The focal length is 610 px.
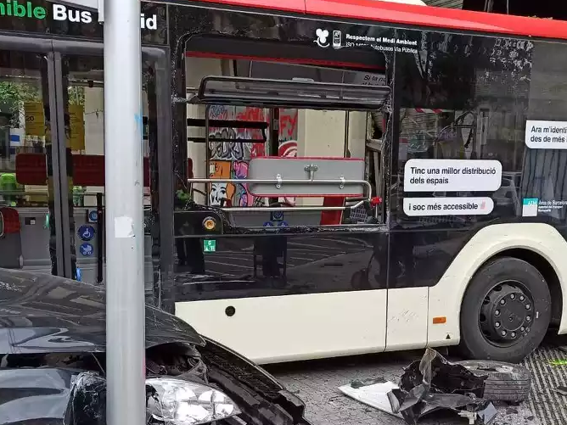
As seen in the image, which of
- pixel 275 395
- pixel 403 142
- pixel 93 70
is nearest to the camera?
pixel 275 395

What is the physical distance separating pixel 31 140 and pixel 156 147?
0.81 metres

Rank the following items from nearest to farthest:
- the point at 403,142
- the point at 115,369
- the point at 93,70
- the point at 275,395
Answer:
the point at 115,369
the point at 275,395
the point at 93,70
the point at 403,142

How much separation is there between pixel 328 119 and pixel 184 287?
201 centimetres

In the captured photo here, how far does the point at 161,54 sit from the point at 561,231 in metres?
3.99

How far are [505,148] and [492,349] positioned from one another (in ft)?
6.18

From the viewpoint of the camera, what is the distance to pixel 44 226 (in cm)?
430

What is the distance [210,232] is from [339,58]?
175 centimetres

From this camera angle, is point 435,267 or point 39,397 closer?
point 39,397

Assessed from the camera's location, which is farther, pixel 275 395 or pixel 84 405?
pixel 275 395

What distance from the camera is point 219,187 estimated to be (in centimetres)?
473

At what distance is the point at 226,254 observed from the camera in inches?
184

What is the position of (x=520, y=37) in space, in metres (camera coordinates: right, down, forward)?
(2.14, -1.58, 5.39)

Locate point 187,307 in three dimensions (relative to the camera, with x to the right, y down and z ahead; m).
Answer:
(-0.72, 0.72, 4.62)

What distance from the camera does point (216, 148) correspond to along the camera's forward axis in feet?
18.2

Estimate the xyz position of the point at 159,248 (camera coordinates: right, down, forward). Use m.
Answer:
(-0.90, 0.26, 4.51)

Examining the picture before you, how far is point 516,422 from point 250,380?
2390 mm

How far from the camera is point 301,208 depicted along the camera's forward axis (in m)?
4.96

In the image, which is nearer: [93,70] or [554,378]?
[93,70]

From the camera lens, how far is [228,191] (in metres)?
4.84

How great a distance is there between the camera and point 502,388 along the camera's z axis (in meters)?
4.68

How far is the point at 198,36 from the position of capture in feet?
14.9

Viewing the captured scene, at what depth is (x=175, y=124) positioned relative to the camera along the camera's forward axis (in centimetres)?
448
